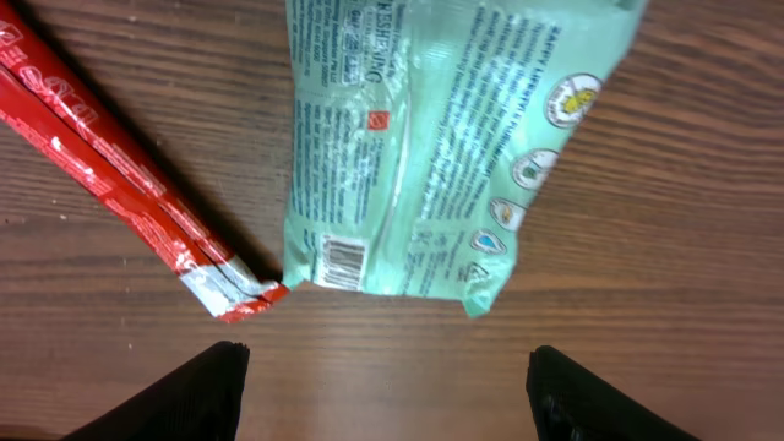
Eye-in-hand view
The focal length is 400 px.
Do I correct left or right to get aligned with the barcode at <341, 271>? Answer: Left
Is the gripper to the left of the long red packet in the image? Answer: No
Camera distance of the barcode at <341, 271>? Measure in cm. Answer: 13.9cm
